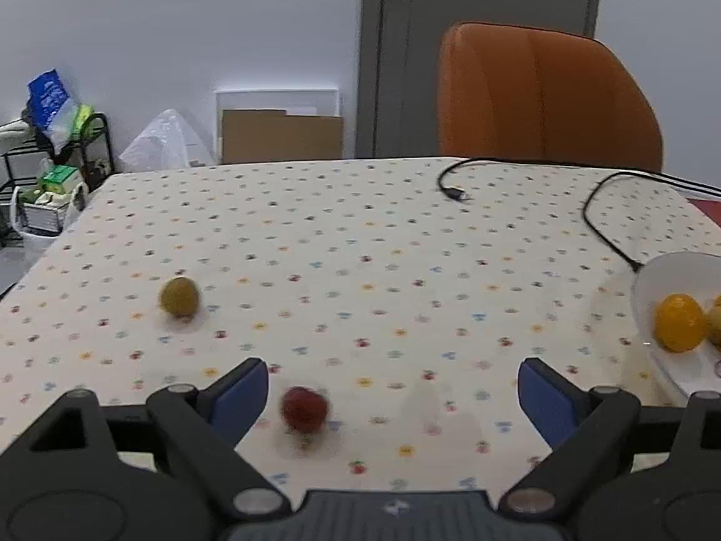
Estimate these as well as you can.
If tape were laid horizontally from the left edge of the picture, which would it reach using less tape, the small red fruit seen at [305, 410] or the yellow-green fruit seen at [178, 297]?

the yellow-green fruit

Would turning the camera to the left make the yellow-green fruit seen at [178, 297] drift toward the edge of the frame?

no

